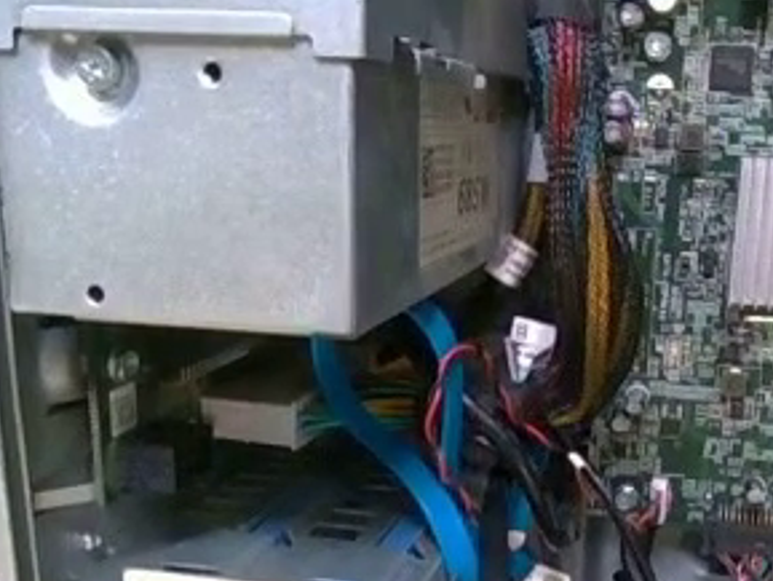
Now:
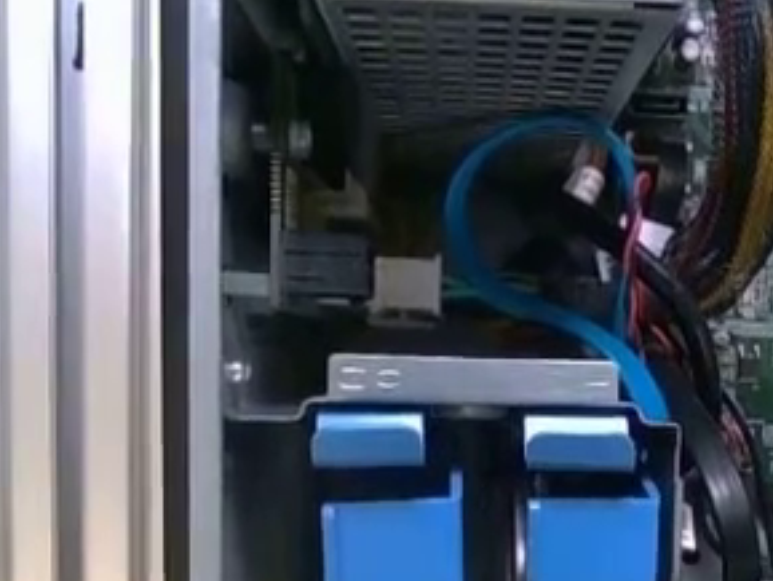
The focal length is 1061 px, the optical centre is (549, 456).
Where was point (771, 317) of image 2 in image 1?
[695, 381]
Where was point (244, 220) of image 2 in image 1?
[67, 449]
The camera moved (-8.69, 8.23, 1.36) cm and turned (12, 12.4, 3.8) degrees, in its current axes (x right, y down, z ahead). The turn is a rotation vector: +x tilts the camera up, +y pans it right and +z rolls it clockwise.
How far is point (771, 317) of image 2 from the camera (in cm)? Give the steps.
Same point in image 1: (695, 381)
Lens distortion: small
Without the rotation = (695, 381) rotated by (-12, -12.4, -3.8) degrees = (466, 603)
Disparity in x = 466 − 771 = -305 px
Pixels from centre = 466 − 549 = -83 px
Depth = (focal length × move right − pixels from centre × move ahead) / disparity = (1061 × (-8.69) − (-83) × 1.36) / (-305) = (-9220.09 − (-112.88)) / (-305) = -9107.21 / (-305) = 29.9 cm
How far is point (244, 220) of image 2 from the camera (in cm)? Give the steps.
Same point in image 1: (67, 449)
Lens distortion: small
Without the rotation = (67, 449) rotated by (-12, -12.4, -3.8) degrees = (-256, 736)
Disparity in y = 736 − 220 = 516 px
Pixels from centre = 736 − 456 = 280 px
Depth = (focal length × move down − pixels from centre × move ahead) / disparity = (1061 × 8.23 − 280 × 1.36) / 516 = (8732.03 − 380.8) / 516 = 8351.23 / 516 = 16.2 cm
